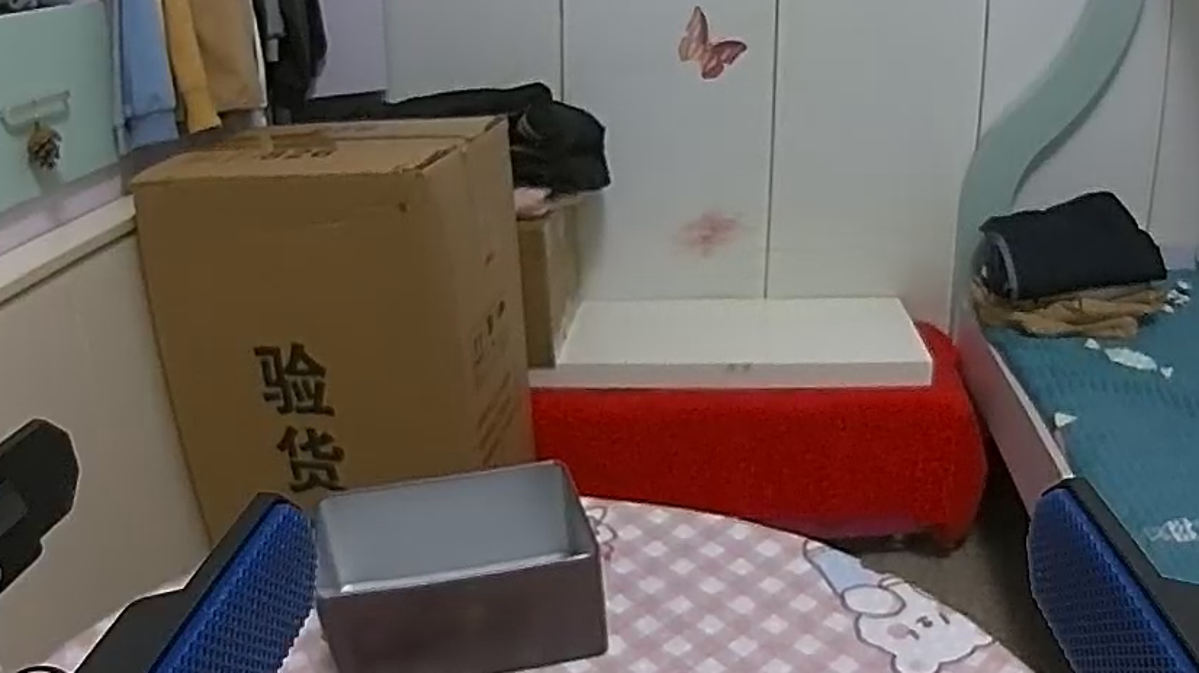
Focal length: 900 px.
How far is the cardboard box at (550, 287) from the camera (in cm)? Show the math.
Actual size ≈ 26.1 cm
Edge pixels: (550, 208), (550, 364)
Size in pixels = 364 − 208 = 156 px
Distance from the camera = focal length × actual size / size in pixels = 900 × 26.1 / 156 = 150.6 cm
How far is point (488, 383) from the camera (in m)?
1.179
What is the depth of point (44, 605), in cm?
82.9
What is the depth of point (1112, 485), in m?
1.025
